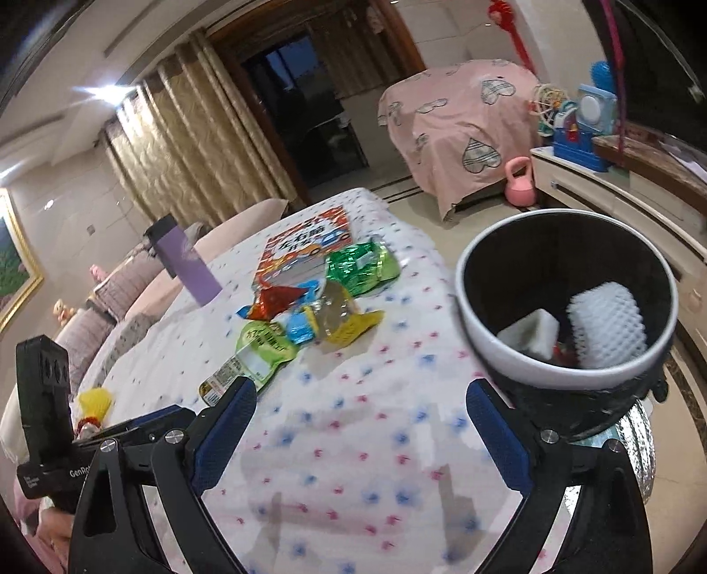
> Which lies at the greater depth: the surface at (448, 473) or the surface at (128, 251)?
The surface at (128, 251)
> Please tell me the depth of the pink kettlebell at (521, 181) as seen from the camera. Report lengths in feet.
4 feet
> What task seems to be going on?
It looks like crumpled wrappers are being cleared off the cloth into the bin.
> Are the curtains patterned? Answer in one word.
Yes
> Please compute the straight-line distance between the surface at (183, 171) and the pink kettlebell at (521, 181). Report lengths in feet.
8 feet
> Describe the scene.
A hand-held gripper is over a white cloth with pink and blue spots, in what looks like a living room. Crumpled colorful wrappers, a book and a purple item with a dark top lie on the cloth, and a round bin with some white items inside stands to the right. Patterned gold curtains, a pink cover with hearts and a cabinet are in the background.
